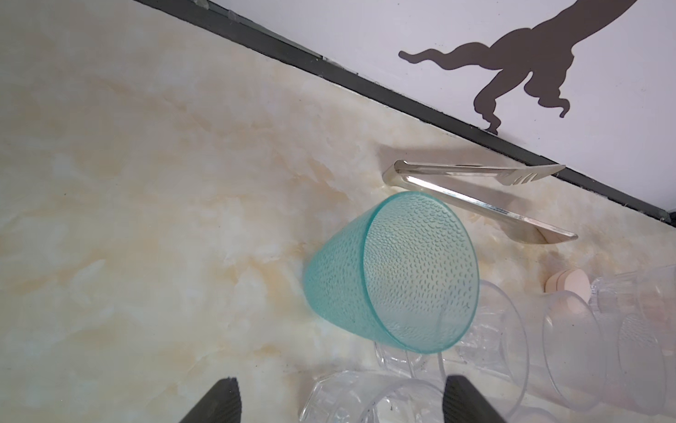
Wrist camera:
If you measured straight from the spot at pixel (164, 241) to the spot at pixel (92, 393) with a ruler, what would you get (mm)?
90 mm
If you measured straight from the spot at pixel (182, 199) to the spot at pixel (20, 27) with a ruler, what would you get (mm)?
143 mm
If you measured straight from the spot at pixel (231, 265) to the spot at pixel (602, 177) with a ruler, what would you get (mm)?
631 mm
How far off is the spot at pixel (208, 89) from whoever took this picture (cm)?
25.3 cm
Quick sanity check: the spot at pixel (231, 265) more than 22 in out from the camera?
no
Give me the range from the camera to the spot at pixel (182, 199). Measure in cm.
22.4 cm
